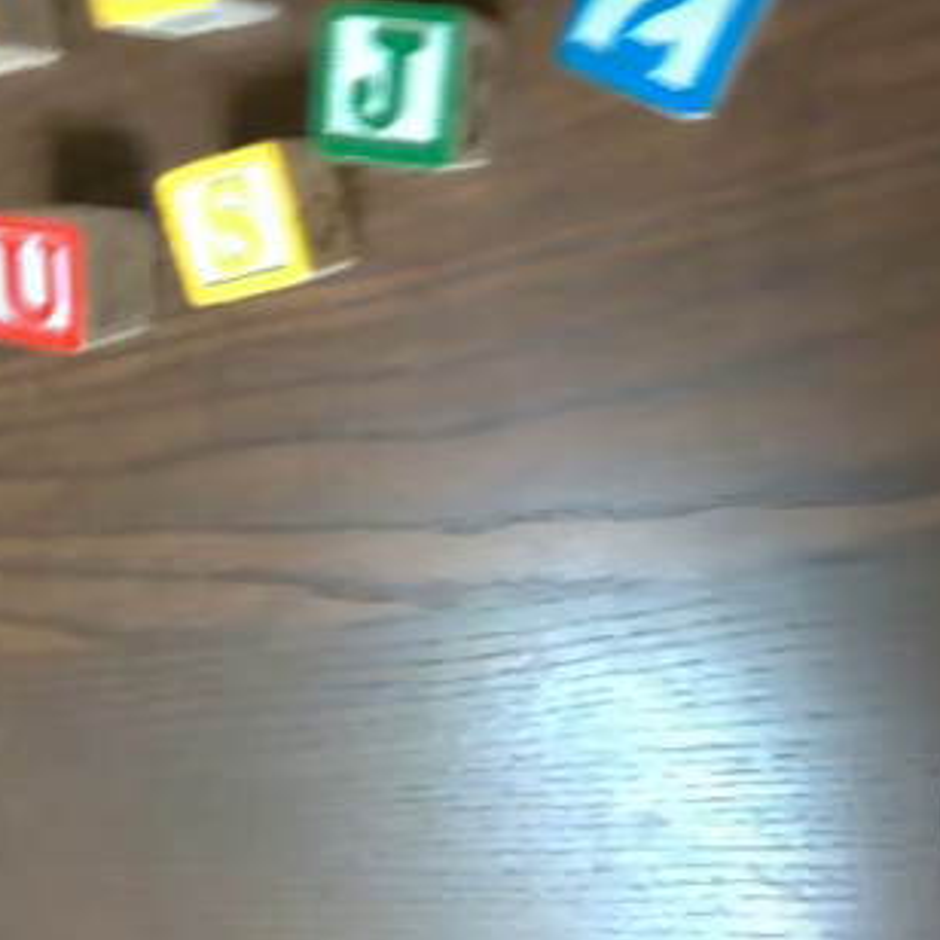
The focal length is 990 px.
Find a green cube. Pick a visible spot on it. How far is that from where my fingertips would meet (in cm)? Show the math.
Where the fingertips would meet: pixel (406, 832), depth ≈ 9.5 cm
Green cube: pixel (407, 56), depth ≈ 19.2 cm
Forward = object depth - fingertip depth = 19.2 - 9.5 = 9.7 cm
Right of the fingertips ≈ 0.0 cm
Down from the fingertips ≈ -11.5 cm
Distance = √(forward² + right² + down²) = √(9.7² + 0.0² + (-11.5)²) = 15.0 cm
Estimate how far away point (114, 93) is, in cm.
24.6
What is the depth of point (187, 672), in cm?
29.5
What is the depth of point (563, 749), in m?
0.26
